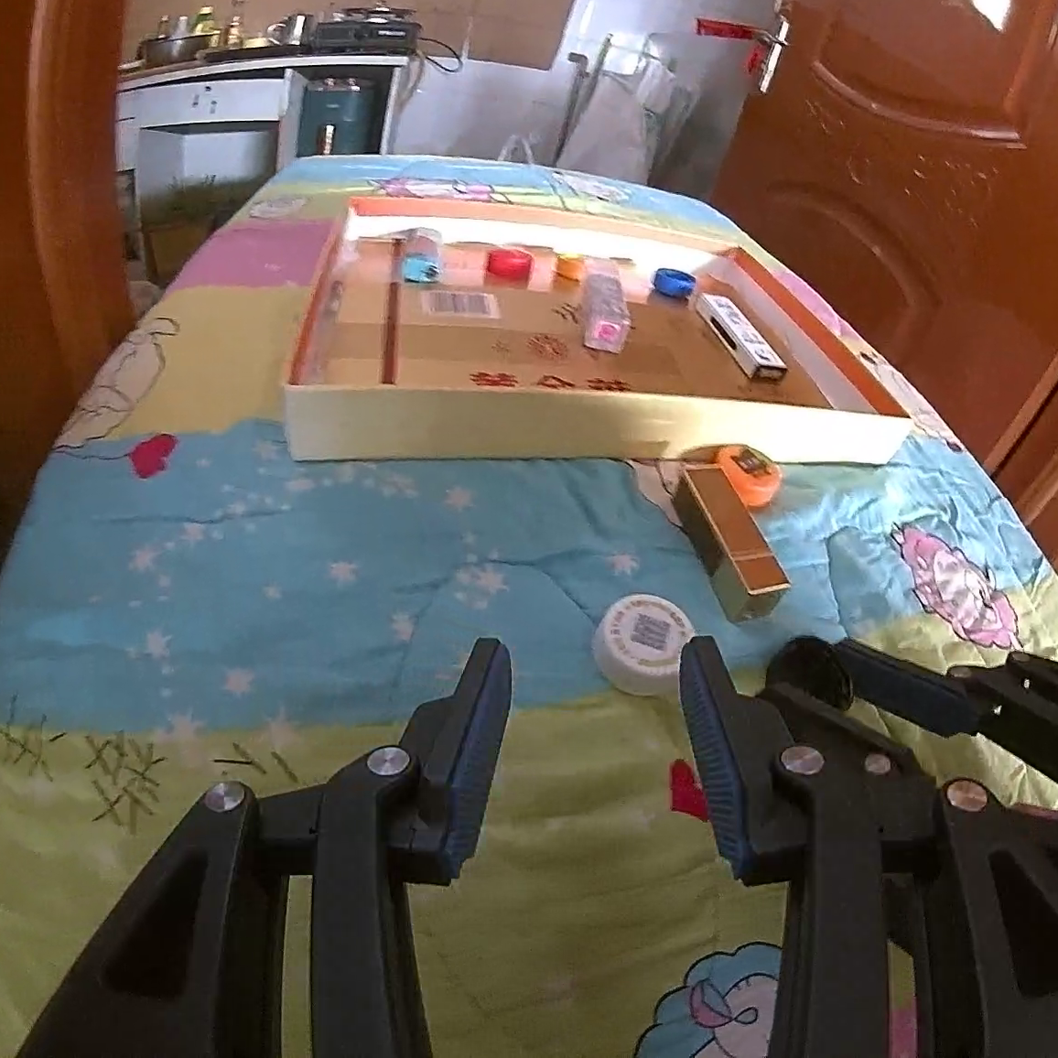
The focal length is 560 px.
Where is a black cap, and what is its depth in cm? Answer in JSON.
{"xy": [812, 674], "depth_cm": 16.6}
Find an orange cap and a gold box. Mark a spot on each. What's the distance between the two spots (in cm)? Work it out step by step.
Orange cap: pixel (750, 473), depth ~ 23.0 cm
Gold box: pixel (729, 542), depth ~ 19.2 cm
Gap across the image ~ 3.2 cm
Depth gap = 23.0 - 19.2 = 3.8 cm
Straight-line distance = sqrt(gap across the image**2 + depth gap**2) = sqrt(3.2**2 + 3.8**2) = 5.0 cm
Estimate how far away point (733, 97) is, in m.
1.308
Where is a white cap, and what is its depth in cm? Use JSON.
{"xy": [644, 642], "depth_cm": 16.1}
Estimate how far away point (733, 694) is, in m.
0.097
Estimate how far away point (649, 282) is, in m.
0.373
